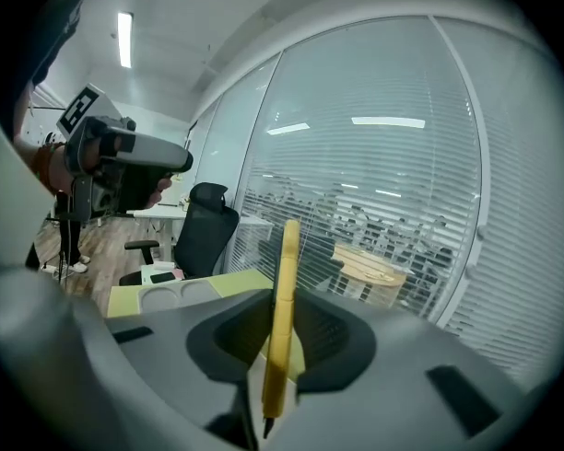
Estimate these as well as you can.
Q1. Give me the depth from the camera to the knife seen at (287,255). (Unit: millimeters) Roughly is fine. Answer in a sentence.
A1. That's 113 mm.

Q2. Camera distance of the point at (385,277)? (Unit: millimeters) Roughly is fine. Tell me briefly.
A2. Maybe 354 mm.

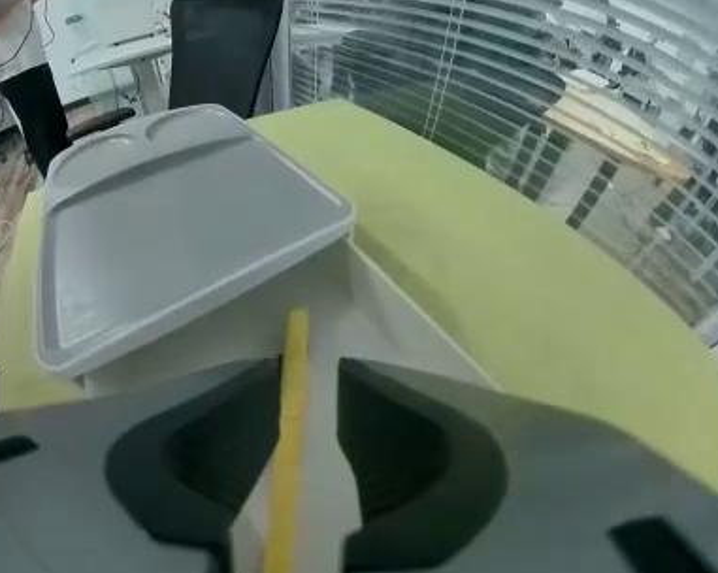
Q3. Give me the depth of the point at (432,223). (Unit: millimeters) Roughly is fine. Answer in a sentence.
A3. That's 292 mm.

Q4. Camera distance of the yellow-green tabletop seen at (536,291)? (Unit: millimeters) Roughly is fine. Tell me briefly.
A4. Maybe 259 mm.

